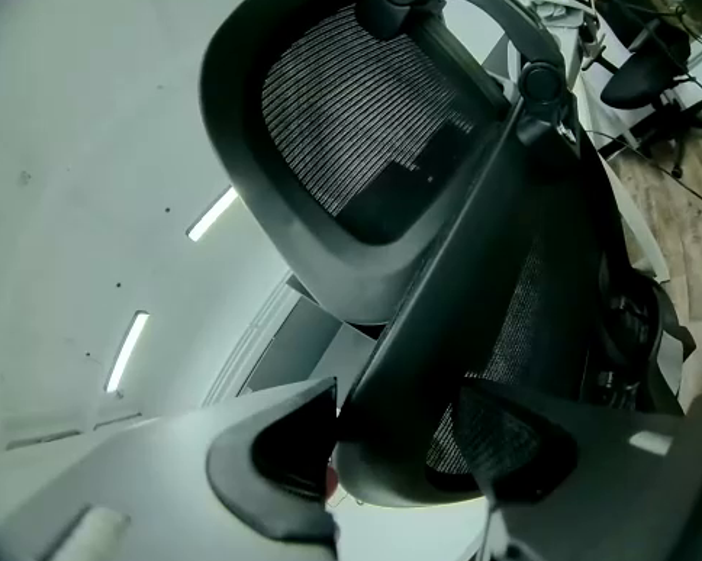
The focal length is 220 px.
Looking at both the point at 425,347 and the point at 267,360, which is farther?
the point at 267,360

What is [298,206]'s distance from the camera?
0.389 feet

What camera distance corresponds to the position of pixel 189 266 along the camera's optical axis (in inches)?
102.27

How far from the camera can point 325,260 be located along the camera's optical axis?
126mm

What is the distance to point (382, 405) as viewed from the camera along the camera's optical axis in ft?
0.27

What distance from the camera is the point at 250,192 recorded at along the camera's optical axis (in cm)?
11.6

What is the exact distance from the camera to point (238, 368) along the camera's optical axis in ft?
9.10

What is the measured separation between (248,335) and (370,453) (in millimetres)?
3195

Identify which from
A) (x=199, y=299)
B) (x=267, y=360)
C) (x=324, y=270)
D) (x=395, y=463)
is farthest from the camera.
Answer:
(x=199, y=299)

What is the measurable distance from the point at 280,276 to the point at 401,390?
321.3cm

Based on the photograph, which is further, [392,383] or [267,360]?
[267,360]

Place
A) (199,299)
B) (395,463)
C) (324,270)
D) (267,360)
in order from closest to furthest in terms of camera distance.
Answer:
(395,463) < (324,270) < (267,360) < (199,299)

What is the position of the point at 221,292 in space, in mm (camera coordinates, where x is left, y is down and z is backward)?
(1739, 156, -2813)

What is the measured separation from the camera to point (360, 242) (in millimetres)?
125

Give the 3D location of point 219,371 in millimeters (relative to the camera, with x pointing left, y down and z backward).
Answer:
(1788, 1205, -2703)

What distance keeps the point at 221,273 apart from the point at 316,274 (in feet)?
10.43

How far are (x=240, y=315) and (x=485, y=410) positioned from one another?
3248 millimetres

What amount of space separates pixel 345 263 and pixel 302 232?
0.03m

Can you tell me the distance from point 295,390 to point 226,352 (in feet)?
10.79

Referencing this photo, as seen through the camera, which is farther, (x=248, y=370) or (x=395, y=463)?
(x=248, y=370)

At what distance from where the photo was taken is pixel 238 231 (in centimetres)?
288.2

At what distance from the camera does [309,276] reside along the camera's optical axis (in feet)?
0.44

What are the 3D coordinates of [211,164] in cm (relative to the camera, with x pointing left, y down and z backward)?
(157.5, -123.8, -210.8)
